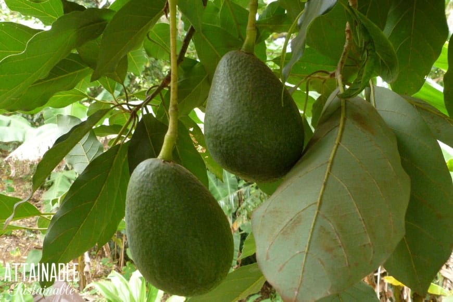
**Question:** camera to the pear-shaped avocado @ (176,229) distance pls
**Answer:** 51.0 centimetres

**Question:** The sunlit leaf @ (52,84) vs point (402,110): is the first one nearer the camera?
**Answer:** No

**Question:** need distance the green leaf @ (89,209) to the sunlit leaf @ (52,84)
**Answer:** 15.6 centimetres

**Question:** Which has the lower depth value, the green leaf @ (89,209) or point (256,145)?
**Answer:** Point (256,145)

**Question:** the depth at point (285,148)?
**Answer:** 53.0 centimetres

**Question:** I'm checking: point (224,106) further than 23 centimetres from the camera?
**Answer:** Yes

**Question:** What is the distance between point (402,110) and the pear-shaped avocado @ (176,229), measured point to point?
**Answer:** 21.8 centimetres

